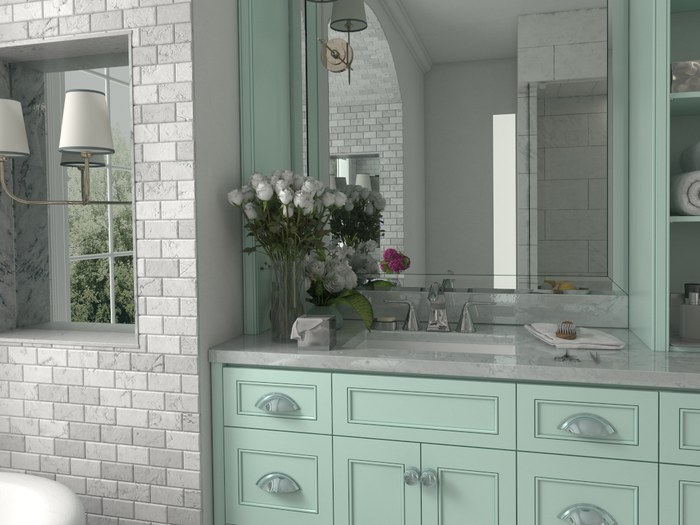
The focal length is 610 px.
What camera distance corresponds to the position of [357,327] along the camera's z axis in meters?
2.56

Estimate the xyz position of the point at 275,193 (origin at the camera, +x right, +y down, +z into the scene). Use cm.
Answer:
(-27, -16, 222)

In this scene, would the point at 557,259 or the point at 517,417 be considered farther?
the point at 557,259

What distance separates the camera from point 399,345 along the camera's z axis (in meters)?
2.47

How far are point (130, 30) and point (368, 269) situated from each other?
1.36 m

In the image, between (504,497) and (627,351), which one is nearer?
(504,497)

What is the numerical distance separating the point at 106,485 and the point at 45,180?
120cm

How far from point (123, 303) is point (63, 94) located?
86cm

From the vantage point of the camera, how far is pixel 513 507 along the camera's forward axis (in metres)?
1.90

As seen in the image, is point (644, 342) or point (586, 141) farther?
point (586, 141)

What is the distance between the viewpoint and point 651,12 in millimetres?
2032

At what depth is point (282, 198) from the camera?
210 cm

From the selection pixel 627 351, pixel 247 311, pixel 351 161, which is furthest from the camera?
pixel 351 161

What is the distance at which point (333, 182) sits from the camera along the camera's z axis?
9.06 feet

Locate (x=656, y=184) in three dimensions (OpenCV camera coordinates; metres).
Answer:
(1.02, -0.17, 2.02)

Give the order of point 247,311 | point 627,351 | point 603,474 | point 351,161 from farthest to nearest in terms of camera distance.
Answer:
point 351,161 > point 247,311 > point 627,351 > point 603,474

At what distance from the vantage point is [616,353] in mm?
2017

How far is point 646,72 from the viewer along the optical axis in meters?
2.11

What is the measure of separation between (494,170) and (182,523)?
182 centimetres

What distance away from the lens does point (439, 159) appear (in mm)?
2636

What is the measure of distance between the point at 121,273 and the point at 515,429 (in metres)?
1.55

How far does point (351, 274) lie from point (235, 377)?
66 cm

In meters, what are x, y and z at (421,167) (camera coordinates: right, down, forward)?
(0.31, -0.30, 2.66)
